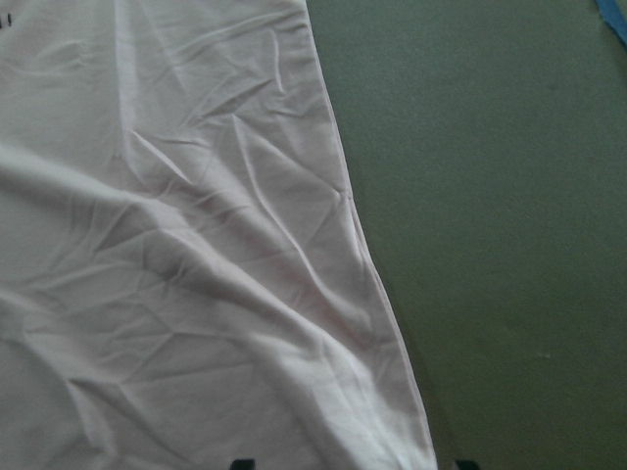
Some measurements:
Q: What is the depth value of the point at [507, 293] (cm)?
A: 19.2
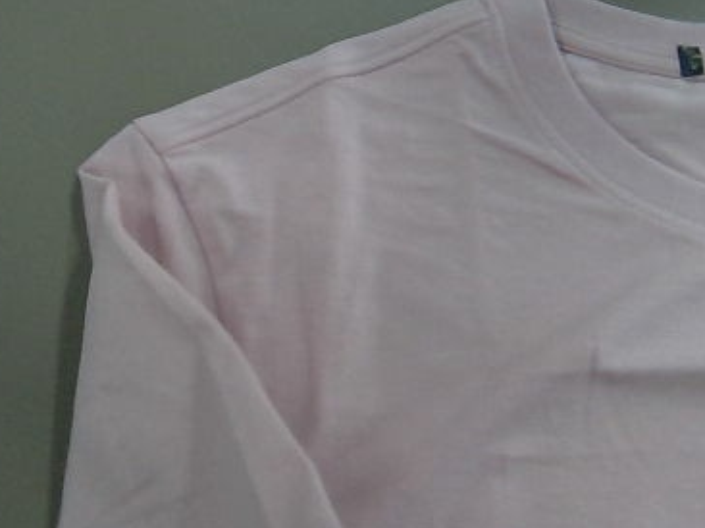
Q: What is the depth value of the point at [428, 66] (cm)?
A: 30.9
